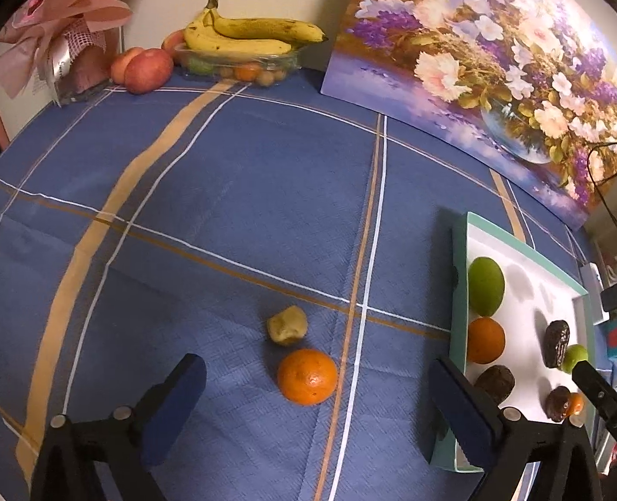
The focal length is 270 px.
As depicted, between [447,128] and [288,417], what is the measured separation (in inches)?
16.26

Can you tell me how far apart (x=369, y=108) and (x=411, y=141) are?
8.1 cm

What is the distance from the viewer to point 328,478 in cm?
12.5

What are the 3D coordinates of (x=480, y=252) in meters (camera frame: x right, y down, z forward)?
(0.184, -0.002, 0.243)

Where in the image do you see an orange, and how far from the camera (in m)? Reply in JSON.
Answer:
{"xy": [307, 376], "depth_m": 0.132}

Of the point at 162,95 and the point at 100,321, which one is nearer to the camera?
the point at 100,321

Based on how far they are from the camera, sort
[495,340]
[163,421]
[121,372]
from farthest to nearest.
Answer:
1. [495,340]
2. [121,372]
3. [163,421]

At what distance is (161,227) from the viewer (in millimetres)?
191

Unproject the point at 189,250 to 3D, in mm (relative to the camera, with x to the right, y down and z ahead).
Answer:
(-89, -1, 186)

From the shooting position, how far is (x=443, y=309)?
0.670ft

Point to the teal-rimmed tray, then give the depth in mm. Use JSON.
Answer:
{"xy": [457, 276], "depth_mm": 210}

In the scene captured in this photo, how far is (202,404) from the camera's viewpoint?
0.14 meters

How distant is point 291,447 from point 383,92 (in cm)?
41.4

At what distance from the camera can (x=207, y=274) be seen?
7.11 inches

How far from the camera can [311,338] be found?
0.566 ft

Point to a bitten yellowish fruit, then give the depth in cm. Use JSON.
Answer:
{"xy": [288, 324], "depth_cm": 15.6}

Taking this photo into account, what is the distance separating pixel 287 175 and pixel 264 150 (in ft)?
0.14

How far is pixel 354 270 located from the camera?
20.5 cm

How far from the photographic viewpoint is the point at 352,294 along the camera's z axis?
0.640 feet

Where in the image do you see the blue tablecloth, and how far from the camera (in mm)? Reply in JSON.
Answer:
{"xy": [231, 197], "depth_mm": 217}

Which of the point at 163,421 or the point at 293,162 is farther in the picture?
the point at 293,162
